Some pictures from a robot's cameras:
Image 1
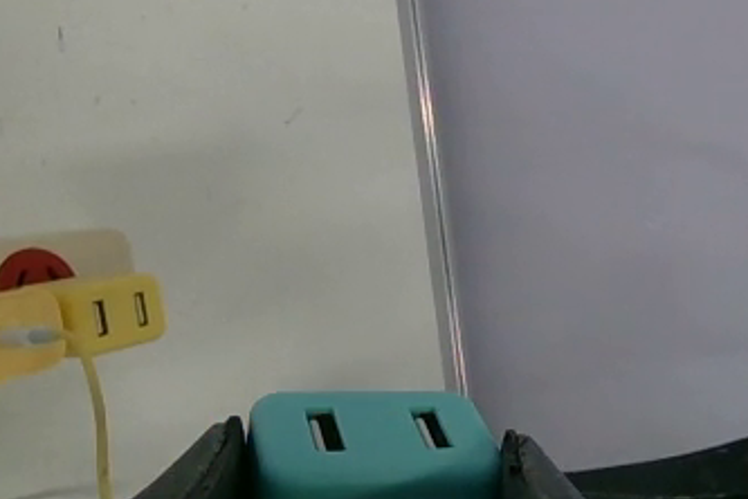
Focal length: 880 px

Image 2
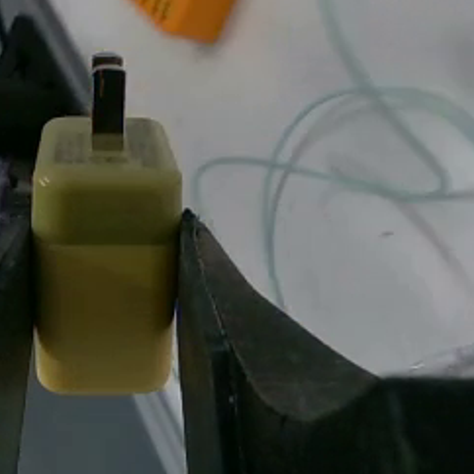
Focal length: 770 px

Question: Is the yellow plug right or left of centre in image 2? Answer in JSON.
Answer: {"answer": "left"}

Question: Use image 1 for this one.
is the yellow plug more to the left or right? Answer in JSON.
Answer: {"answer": "left"}

